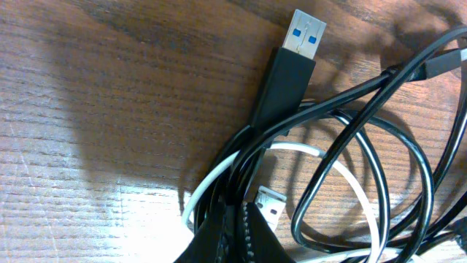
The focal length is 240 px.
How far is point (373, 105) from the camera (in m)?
0.085
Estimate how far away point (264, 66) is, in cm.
8.5
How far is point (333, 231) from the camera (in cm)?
13.0
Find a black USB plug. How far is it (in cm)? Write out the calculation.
Pixel: (290, 64)
Opposite edges: (269, 124), (309, 15)
Apparent span = √((309 − 269)² + (124 − 15)²) = 116 px
Actual span ≈ 4.0 cm
Depth = focal length × actual span ÷ apparent span = 240 × 4.0 ÷ 116 = 8.3 cm
